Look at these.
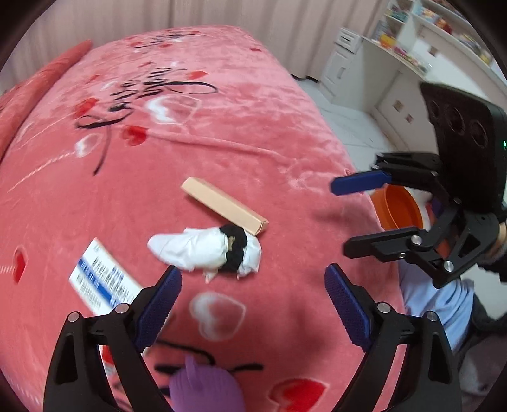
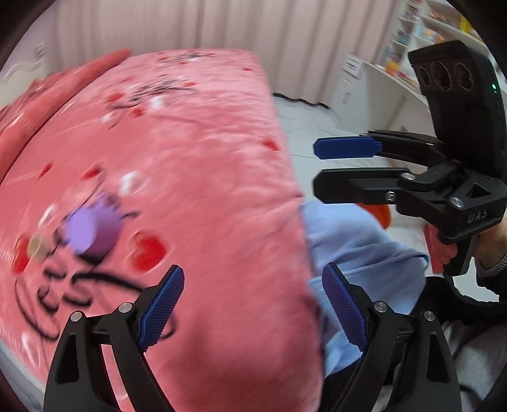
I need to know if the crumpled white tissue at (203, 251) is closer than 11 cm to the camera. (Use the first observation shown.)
No
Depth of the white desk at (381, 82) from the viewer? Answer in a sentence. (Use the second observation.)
It's roughly 104.6 cm from the lens.
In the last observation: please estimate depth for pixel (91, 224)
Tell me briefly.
Estimated at 16.4 cm.
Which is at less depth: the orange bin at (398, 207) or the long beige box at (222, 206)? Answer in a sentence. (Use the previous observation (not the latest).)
That would be the long beige box.
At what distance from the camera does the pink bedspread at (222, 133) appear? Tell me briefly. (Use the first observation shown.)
25.3 cm, roughly.
